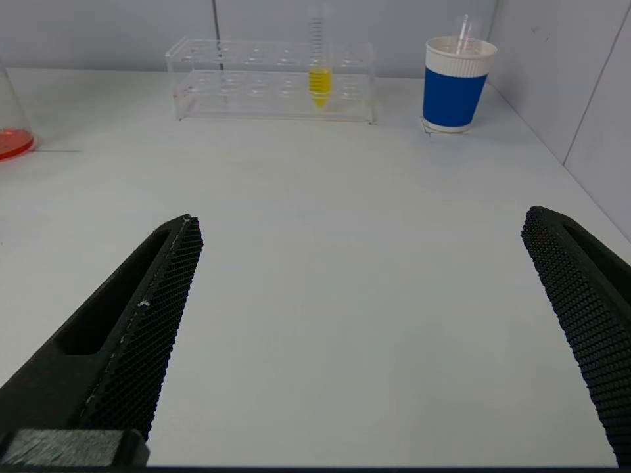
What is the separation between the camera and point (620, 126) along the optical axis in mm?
354

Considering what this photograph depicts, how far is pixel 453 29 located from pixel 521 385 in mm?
565

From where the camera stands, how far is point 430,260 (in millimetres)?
321

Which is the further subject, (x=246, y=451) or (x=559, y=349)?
(x=559, y=349)

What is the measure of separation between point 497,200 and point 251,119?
0.297 m

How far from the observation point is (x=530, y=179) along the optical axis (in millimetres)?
418

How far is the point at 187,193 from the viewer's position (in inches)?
15.41

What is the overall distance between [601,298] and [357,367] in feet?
0.573

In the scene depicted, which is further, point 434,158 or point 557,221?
point 434,158

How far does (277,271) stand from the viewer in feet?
1.014

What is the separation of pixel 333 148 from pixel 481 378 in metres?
0.295

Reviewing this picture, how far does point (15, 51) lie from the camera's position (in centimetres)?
66.5

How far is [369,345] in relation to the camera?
0.258m

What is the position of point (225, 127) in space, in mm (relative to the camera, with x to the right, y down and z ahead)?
(-105, -126, 503)

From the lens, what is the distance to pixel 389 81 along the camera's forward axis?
2.095 ft

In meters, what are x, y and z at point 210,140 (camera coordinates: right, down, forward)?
(-0.115, -0.105, 0.474)

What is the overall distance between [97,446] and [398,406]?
0.625ft

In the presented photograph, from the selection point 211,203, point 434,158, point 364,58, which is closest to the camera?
point 211,203

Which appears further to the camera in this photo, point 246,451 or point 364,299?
point 364,299

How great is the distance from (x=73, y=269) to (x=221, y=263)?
105mm

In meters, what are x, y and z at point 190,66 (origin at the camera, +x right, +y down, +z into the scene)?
(-0.189, -0.260, 0.659)

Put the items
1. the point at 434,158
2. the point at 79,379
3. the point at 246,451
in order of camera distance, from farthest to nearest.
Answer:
the point at 434,158 → the point at 246,451 → the point at 79,379

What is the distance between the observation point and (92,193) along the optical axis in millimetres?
390
